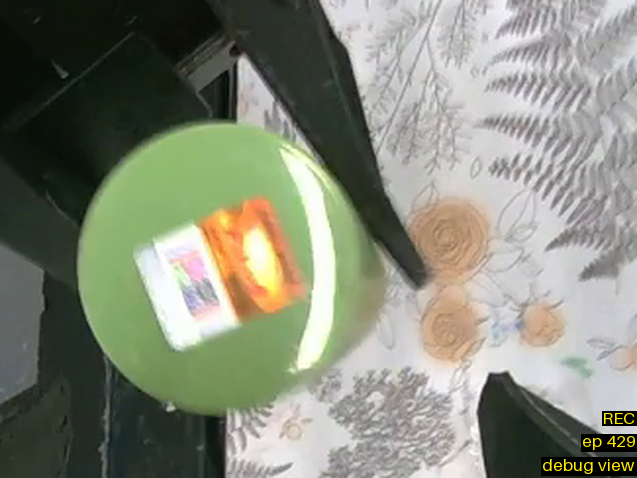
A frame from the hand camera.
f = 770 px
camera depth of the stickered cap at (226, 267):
13.1 cm
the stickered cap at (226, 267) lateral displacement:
0.8 cm to the left
